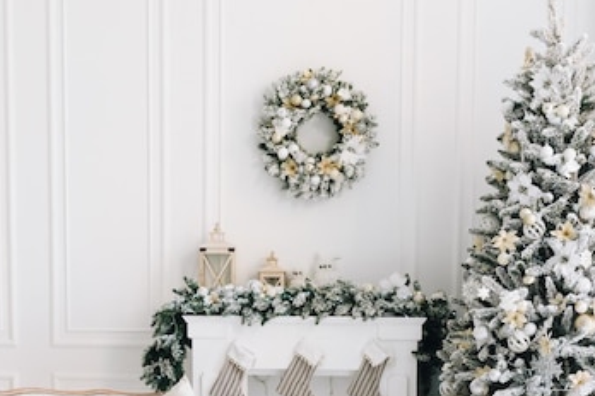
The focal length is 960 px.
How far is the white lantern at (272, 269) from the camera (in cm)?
541.4
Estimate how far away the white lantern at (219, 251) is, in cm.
541.4
